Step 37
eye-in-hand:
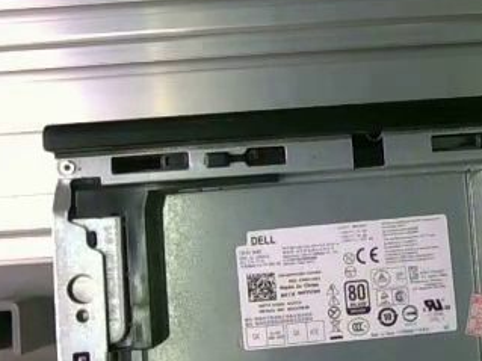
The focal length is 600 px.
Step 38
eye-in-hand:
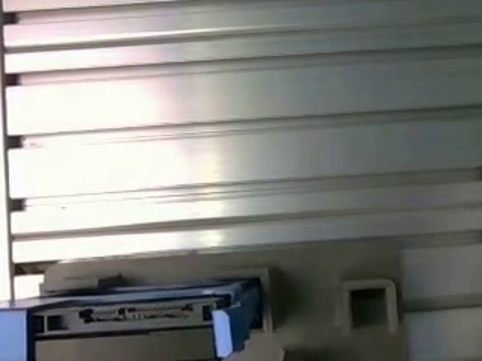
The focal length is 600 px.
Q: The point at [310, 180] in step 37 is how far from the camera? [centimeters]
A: 21.5 centimeters
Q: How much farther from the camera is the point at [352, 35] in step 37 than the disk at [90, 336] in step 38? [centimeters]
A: 15.8 centimeters
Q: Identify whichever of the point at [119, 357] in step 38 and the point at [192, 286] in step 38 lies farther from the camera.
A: The point at [192, 286] in step 38
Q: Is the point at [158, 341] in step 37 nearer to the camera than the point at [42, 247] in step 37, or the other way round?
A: The point at [158, 341] in step 37
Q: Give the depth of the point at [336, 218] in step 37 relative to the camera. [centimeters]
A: 21.4 centimeters
